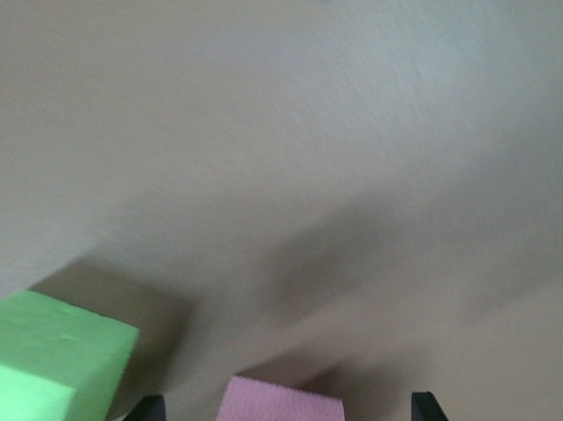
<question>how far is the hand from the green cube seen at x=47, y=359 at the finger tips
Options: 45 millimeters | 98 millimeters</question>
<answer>98 millimeters</answer>
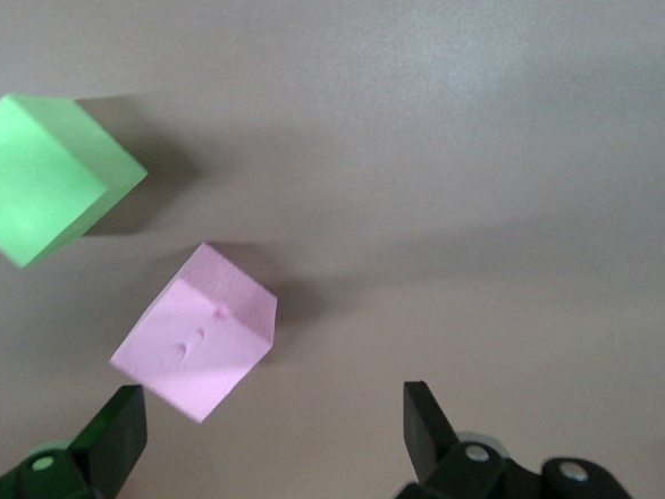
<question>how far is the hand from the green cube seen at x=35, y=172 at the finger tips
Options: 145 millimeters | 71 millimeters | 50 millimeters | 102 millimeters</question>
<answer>145 millimeters</answer>
